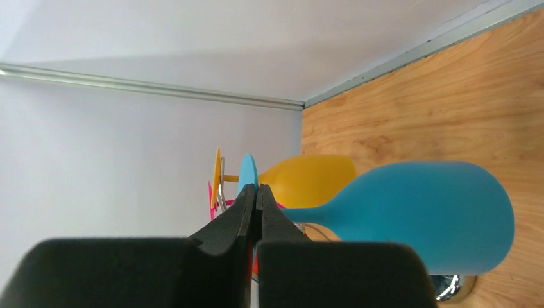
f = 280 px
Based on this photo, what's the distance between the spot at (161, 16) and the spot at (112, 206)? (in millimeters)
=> About 646 mm apart.
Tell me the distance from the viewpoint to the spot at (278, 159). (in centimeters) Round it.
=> I'd estimate 101 cm.
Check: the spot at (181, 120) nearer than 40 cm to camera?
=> No.
